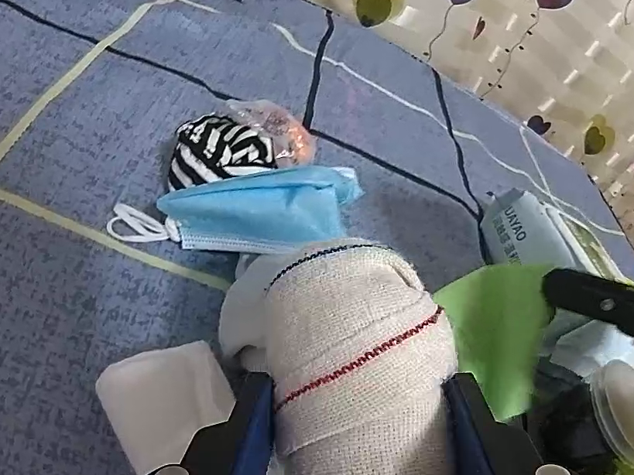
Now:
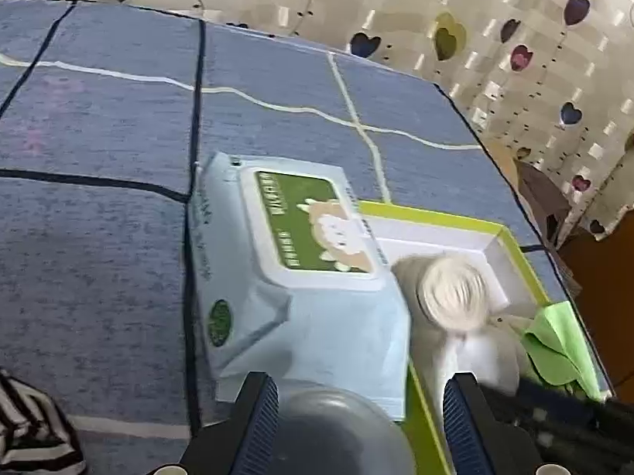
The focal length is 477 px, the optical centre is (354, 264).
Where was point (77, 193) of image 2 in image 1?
[404, 185]
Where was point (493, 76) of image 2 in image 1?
[621, 176]
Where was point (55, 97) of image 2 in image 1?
[352, 95]
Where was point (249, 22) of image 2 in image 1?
[459, 81]
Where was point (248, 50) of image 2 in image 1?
[474, 108]
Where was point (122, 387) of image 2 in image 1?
hidden
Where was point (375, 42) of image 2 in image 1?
[546, 126]
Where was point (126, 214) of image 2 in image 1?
[444, 215]
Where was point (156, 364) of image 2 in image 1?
hidden
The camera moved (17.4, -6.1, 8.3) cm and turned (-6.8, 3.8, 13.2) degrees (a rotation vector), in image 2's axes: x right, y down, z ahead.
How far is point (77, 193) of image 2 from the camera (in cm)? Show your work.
Match in image 1: (404, 185)
Lens distortion: too large to triangulate
Depth by eye ≈ 26.8 cm
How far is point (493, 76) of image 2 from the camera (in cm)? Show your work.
Match in image 1: (621, 176)
Lens distortion: too large to triangulate
Depth by eye ≈ 74.9 cm
